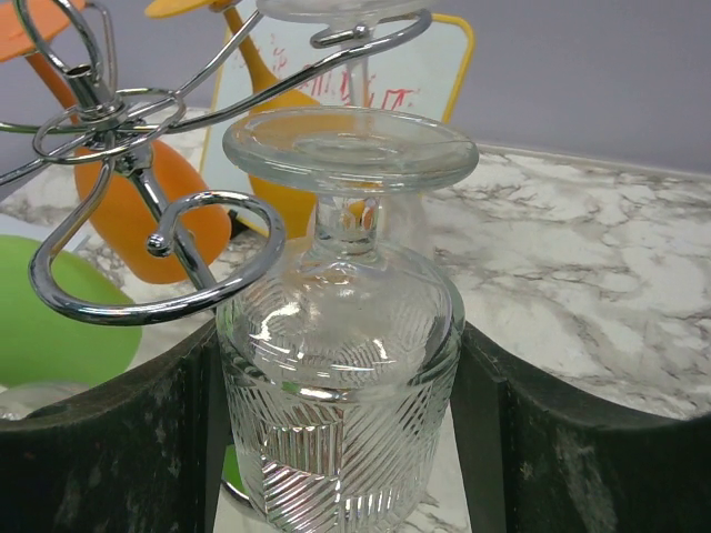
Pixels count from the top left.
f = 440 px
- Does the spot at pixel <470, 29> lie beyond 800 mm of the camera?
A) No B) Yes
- A
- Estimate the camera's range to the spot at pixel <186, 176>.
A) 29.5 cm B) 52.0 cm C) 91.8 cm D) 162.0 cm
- A
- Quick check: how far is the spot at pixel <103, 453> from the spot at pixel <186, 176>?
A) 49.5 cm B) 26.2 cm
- B
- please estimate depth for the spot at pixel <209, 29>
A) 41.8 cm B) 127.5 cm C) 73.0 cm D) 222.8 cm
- C
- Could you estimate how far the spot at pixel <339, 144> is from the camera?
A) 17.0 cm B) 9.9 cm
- B
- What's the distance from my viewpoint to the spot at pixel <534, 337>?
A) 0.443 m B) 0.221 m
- A
